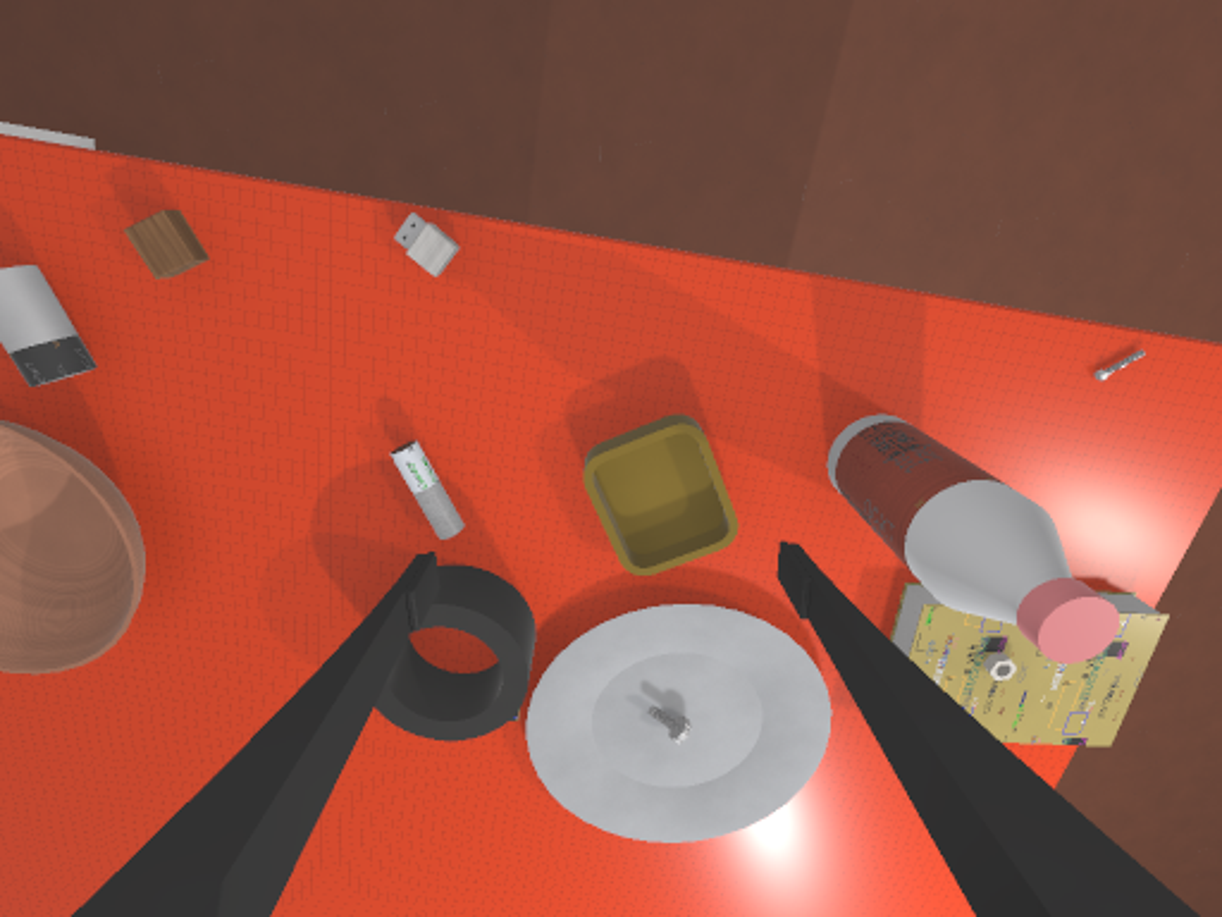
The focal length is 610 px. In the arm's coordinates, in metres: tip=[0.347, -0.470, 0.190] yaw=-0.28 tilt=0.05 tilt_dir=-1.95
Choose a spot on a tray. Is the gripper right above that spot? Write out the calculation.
Tray: at (659, 495)
Going straight down, the gripper lands at: (604, 388)
Gap right in the picture: about 0.034 m
Gap up in the picture: about -0.072 m
Picture right, in the arm's axes = (cos(yaw), sin(yaw)) = (cos(-0.28), sin(-0.28)) = (0.961, -0.276)
Picture up, in the arm's axes = (-sin(yaw), cos(yaw)) = (0.276, 0.961)
Move = gap right * picture right + gap up * picture up = 0.034 * (0.961, -0.276) + (-0.072) * (0.276, 0.961) = (0.013, -0.079) m
New position = tip + move = (0.347, -0.470) + (0.013, -0.079) = (0.360, -0.549) m
Distance to move = sqrt(0.013^2 + (-0.079)^2) = 0.080 m
Lined up (within 0.02 m)? 0.080 >= 0.02, so no
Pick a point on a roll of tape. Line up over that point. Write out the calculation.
Roll of tape: at (476, 693)
Going straight down, the gripper lands at: (604, 388)
Gap right in the picture: about -0.098 m
Gap up in the picture: about -0.212 m
Picture right, in the arm's axes = (cos(yaw), sin(yaw)) = (cos(-0.28), sin(-0.28)) = (0.961, -0.276)
Picture up, in the arm's axes = (-sin(yaw), cos(yaw)) = (0.276, 0.961)
Move = gap right * picture right + gap up * picture up = -0.098 * (0.961, -0.276) + (-0.212) * (0.276, 0.961) = (-0.153, -0.177) m
New position = tip + move = (0.347, -0.470) + (-0.153, -0.177) = (0.194, -0.647) m
Distance to move = sqrt((-0.153)^2 + (-0.177)^2) = 0.234 m
Lined up already (within 0.02 m)? 0.234 >= 0.02, so no
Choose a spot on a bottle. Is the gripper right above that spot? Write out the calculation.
Bottle: at (970, 536)
Going straight down, the gripper lands at: (604, 388)
Gap right in the picture: about 0.157 m
Gap up in the picture: about -0.036 m
Picture right, in the arm's axes = (cos(yaw), sin(yaw)) = (cos(-0.28), sin(-0.28)) = (0.961, -0.276)
Picture up, in the arm's axes = (-sin(yaw), cos(yaw)) = (0.276, 0.961)
Move = gap right * picture right + gap up * picture up = 0.157 * (0.961, -0.276) + (-0.036) * (0.276, 0.961) = (0.141, -0.078) m
New position = tip + move = (0.347, -0.470) + (0.141, -0.078) = (0.488, -0.548) m
Distance to move = sqrt(0.141^2 + (-0.078)^2) = 0.161 m
Lined up (within 0.02 m)? 0.161 >= 0.02, so no
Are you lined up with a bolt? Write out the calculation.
Bolt: at (671, 724)
Going straight down, the gripper lands at: (604, 388)
Gap right in the picture: about 0.043 m
Gap up in the picture: about -0.254 m
Picture right, in the arm's axes = (cos(yaw), sin(yaw)) = (cos(-0.28), sin(-0.28)) = (0.961, -0.276)
Picture up, in the arm's axes = (-sin(yaw), cos(yaw)) = (0.276, 0.961)
Move = gap right * picture right + gap up * picture up = 0.043 * (0.961, -0.276) + (-0.254) * (0.276, 0.961) = (-0.029, -0.256) m
New position = tip + move = (0.347, -0.470) + (-0.029, -0.256) = (0.318, -0.726) m
Distance to move = sqrt((-0.029)^2 + (-0.256)^2) = 0.258 m
Lined up (within 0.02 m)? 0.258 >= 0.02, so no
